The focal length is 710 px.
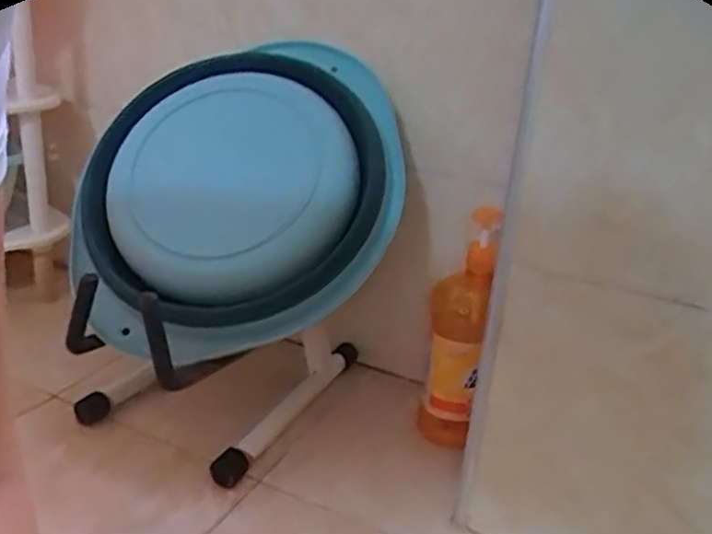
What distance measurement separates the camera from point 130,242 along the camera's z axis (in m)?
0.75

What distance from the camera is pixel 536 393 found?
2.117 ft

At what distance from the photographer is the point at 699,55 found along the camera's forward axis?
13.12 inches

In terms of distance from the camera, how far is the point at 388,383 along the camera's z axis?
36.37 inches

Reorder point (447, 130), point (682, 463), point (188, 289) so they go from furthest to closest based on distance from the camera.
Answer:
point (447, 130) > point (188, 289) > point (682, 463)

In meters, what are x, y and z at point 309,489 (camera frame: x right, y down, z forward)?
(-0.049, 0.235, 0.746)

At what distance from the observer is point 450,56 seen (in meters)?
0.77

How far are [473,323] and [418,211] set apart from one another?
0.16m

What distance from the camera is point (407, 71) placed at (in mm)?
845

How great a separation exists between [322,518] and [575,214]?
15.36 inches

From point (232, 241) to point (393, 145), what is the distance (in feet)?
0.67

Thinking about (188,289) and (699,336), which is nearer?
(699,336)

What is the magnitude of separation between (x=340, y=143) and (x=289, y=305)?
19.0 cm

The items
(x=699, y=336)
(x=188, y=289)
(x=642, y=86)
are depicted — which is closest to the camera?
(x=642, y=86)

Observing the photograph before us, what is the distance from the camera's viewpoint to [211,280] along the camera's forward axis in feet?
2.37

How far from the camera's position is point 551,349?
615 millimetres

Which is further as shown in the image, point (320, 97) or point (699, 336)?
point (320, 97)

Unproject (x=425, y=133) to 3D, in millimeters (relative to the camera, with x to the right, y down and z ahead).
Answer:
(81, -157, 828)

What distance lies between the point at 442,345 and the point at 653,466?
0.811ft

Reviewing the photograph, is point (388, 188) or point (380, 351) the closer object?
point (388, 188)

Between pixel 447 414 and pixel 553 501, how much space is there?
16.4 centimetres

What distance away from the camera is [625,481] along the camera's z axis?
0.63m

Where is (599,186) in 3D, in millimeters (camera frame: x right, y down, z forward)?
(169, -56, 489)
